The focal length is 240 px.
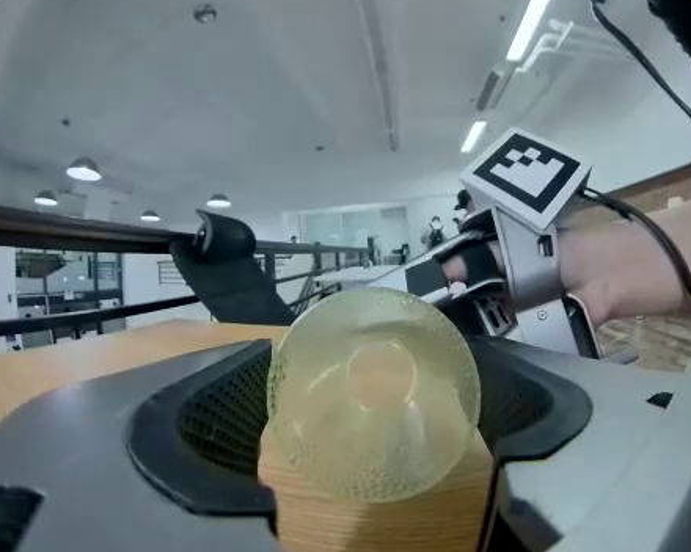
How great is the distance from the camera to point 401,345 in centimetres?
10.4

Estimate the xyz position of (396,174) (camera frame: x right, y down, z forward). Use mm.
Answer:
(1159, -2281, 4944)

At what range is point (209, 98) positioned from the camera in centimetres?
264.1

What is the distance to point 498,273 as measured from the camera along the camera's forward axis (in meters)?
0.13

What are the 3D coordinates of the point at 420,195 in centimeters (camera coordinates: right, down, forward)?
(171.9, -182.5, 503.3)

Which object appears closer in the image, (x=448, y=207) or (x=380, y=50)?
(x=380, y=50)

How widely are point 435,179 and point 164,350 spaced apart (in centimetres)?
562.9

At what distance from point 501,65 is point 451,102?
1561 mm

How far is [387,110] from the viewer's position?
330.9 cm

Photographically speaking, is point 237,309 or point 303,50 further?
point 303,50

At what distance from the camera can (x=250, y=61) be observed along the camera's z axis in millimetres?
2116

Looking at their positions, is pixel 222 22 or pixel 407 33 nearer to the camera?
pixel 222 22

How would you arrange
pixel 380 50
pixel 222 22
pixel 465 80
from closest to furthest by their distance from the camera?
pixel 222 22, pixel 380 50, pixel 465 80

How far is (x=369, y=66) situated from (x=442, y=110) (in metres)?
1.70

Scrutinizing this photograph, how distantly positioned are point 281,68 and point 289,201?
9.834 feet

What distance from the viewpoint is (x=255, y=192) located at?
5.04 meters

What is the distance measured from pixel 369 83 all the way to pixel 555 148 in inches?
147.41

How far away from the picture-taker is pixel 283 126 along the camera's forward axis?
3.63 meters

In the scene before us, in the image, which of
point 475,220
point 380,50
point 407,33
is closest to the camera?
point 475,220

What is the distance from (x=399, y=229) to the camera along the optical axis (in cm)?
544.4

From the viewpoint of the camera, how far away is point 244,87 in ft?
8.39

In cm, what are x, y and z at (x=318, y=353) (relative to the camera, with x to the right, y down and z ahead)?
(-1.2, 3.4, 10.5)

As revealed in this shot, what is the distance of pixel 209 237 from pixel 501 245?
72.9cm
